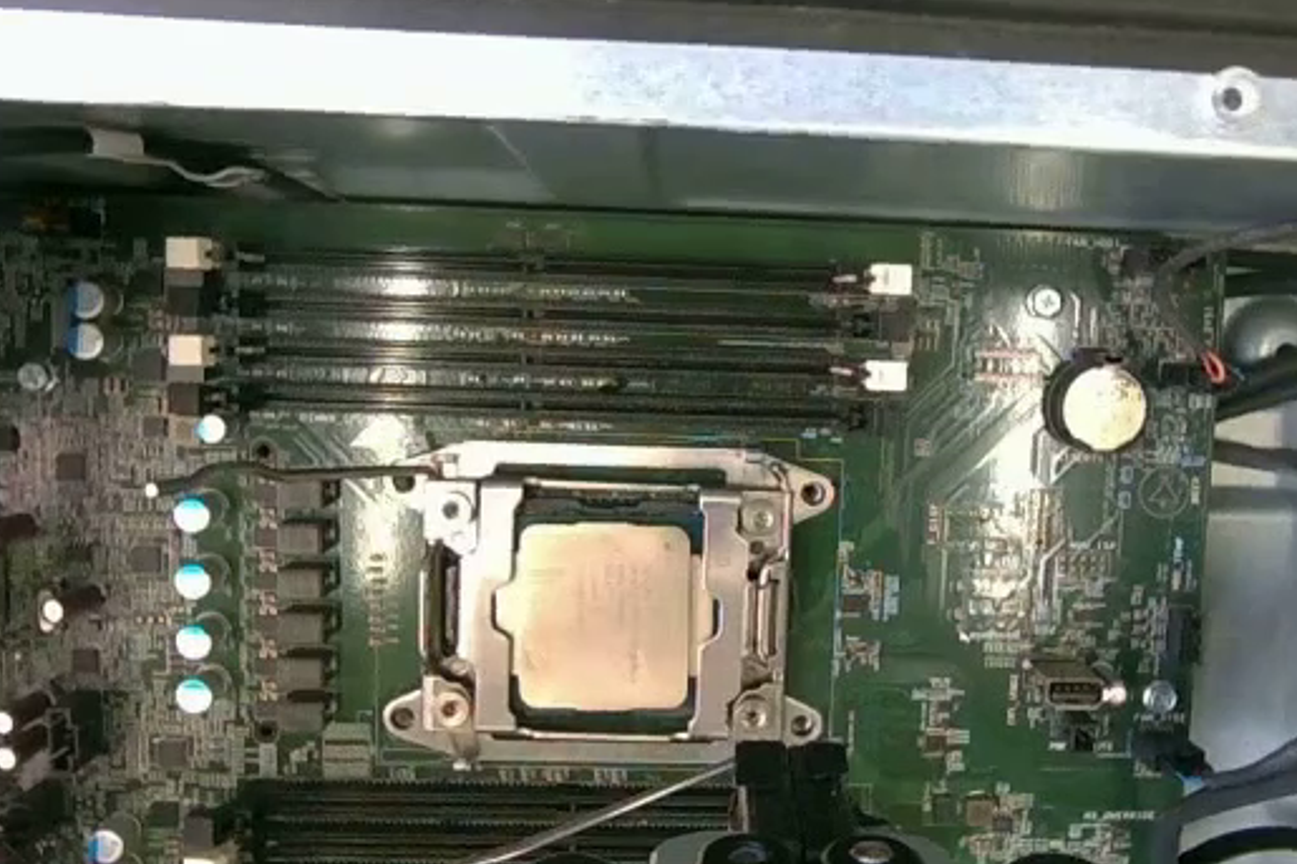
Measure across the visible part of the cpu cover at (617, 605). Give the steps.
Real size ≈ 8.3 cm
Edges: (422, 600), (787, 610)
Size in the image = √((787 − 422)² + (610 − 600)²) = 365 px
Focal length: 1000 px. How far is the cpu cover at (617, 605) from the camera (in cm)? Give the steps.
Depth = focal length × real size / size in the image = 1000 × 8.3 / 365 = 22.7 cm
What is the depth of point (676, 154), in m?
0.160
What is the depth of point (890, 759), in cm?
24.0
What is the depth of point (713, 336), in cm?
22.7
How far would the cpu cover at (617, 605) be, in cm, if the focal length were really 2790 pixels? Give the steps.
Depth = focal length × real size / size in the image = 2790 × 8.3 / 365 = 63.4 cm
